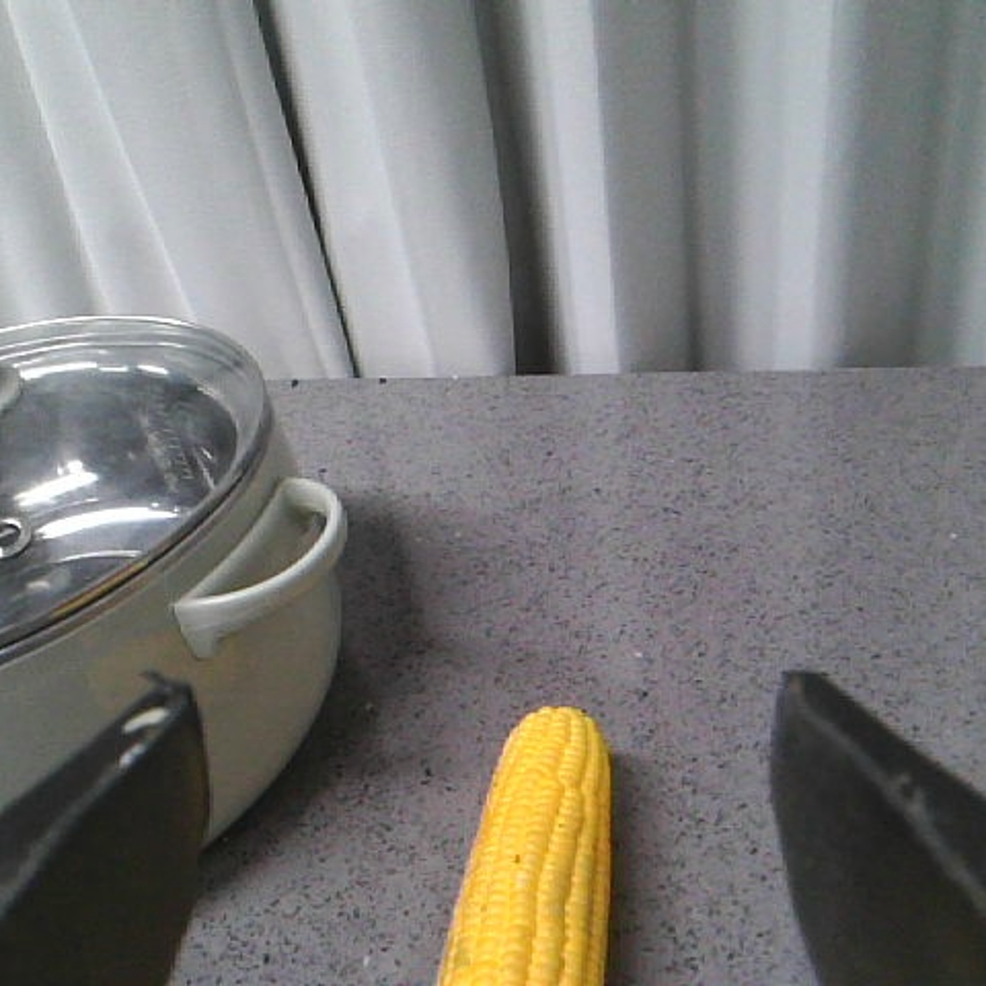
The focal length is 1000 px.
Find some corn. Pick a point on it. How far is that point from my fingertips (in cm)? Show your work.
Where the fingertips would meet: at (490, 744), depth ≈ 11.7 cm
Corn: at (528, 925), depth ≈ 29.7 cm
Forward = object depth - fingertip depth = 29.7 - 11.7 = 18.0 cm
Right of the fingertips ≈ 1.2 cm
Down from the fingertips ≈ 10.1 cm
Straight-line distance = √(forward² + right² + down²) = √(18.0² + 1.2² + 10.1²) = 20.7 cm
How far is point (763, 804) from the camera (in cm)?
37.4
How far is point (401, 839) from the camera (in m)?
0.383
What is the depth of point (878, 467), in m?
0.531
